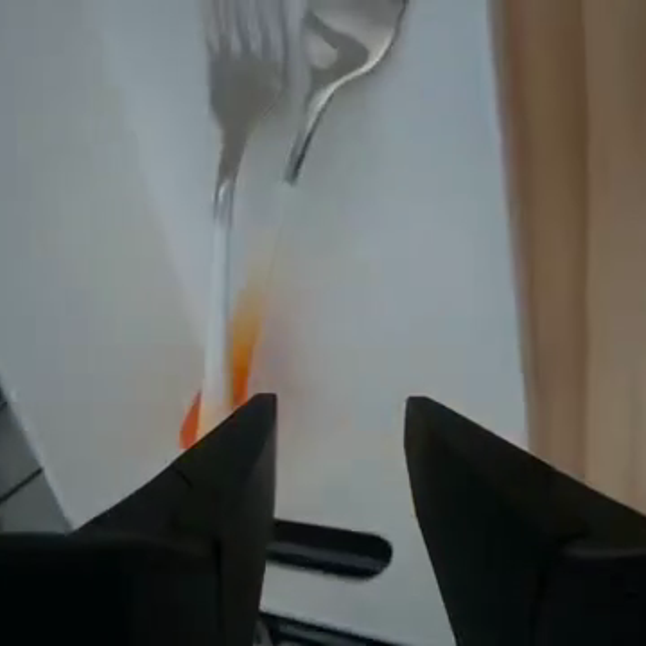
(1) If the frame were rotated by two half-turns, where would the spoon at pixel (352, 54) sit relative to the silver fork at pixel (255, 47), left or right?
Solution: right
(2) In a mirrored, selfie-style preview of this shot, which way from the spoon at pixel (352, 54) is the silver fork at pixel (255, 47): left or right?
Solution: right
